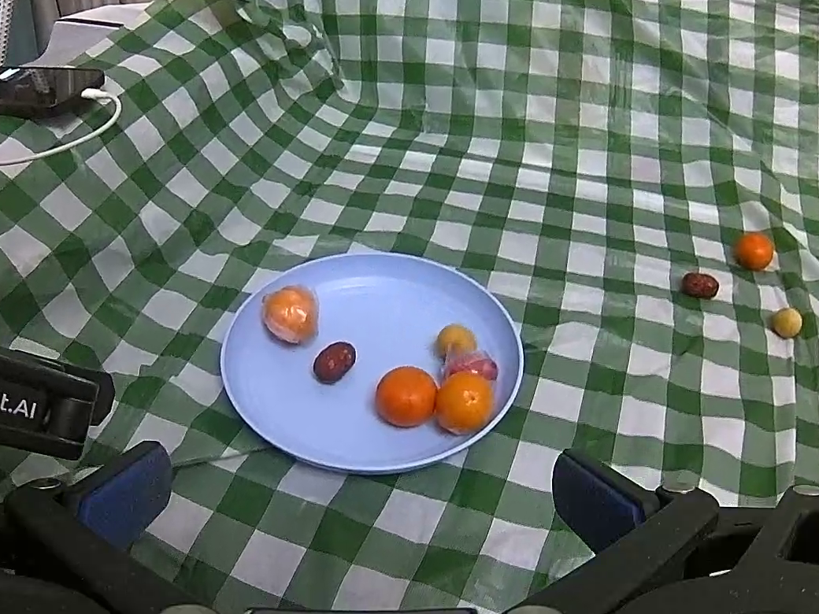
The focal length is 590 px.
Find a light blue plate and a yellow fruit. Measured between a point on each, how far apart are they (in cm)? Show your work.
Light blue plate: at (280, 415), depth ~ 36.3 cm
Yellow fruit: at (787, 322), depth ~ 39.1 cm
Gap in the image plane ~ 40.1 cm
Depth gap = 39.1 - 36.3 = 2.8 cm
Straight-line distance = sqrt(gap in the image plane**2 + depth gap**2) = sqrt(40.1**2 + 2.8**2) = 40.2 cm
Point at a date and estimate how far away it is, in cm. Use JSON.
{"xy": [699, 284], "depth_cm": 43.3}
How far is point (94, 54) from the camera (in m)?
0.47
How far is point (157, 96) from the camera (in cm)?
48.0
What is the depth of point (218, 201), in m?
0.50
